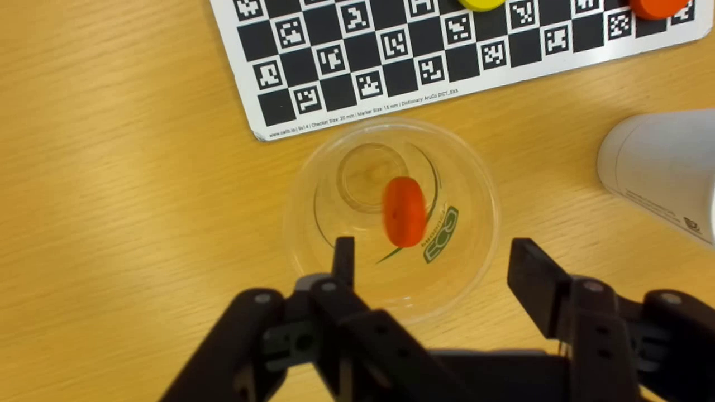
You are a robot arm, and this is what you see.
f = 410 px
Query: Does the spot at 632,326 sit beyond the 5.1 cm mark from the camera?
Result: Yes
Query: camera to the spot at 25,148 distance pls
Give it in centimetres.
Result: 27
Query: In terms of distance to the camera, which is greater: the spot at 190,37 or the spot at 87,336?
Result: spot at 87,336
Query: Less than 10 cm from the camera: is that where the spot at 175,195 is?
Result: No
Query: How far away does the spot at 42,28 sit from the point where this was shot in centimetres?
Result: 25
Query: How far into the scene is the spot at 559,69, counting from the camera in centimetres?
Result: 26
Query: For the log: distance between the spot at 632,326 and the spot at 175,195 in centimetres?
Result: 27
